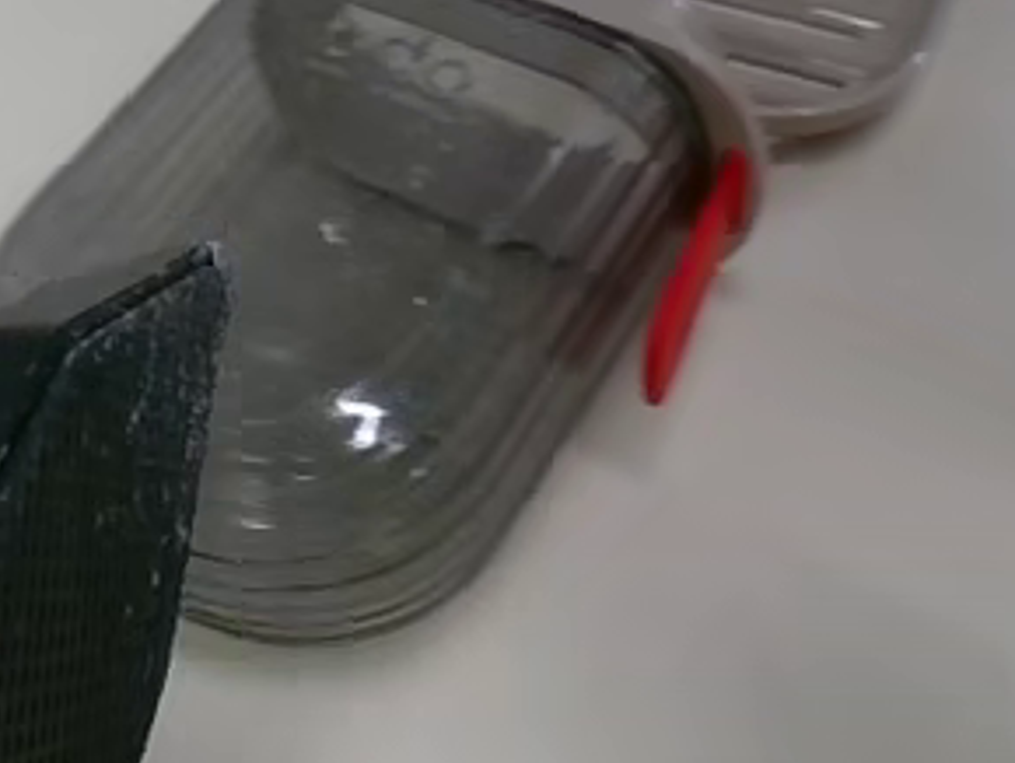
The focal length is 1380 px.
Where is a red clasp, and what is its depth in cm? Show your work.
Location: (687, 313)
Edge pixels: (641, 395), (745, 158)
Size in pixels = sqrt((745 - 641)^2 + (395 - 158)^2) = 259 px
Physical size: about 3.3 cm
Depth = focal length * physical size / size in pixels = 1380 * 3.3 / 259 = 17.6 cm
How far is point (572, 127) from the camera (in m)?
0.171
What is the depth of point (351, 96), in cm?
18.5
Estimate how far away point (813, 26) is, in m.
0.219
